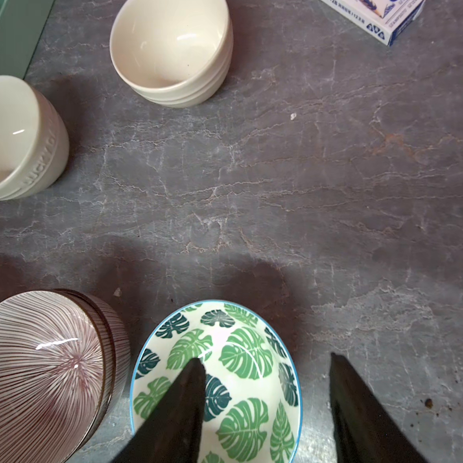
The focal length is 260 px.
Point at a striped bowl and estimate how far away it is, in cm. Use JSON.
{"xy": [40, 370], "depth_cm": 22.2}
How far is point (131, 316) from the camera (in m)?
0.26
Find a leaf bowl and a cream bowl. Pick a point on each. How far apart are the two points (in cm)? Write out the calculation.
Leaf bowl: pixel (253, 406), depth ≈ 21.2 cm
Cream bowl: pixel (1, 154), depth ≈ 29.3 cm
Offset across the image ≈ 35.1 cm
Depth offset = 29.3 - 21.2 = 8.1 cm
Total distance = √(offset across the image² + depth offset²) = √(35.1² + 8.1²) = 36.0 cm
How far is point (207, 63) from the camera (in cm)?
22.3
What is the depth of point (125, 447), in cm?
6.1
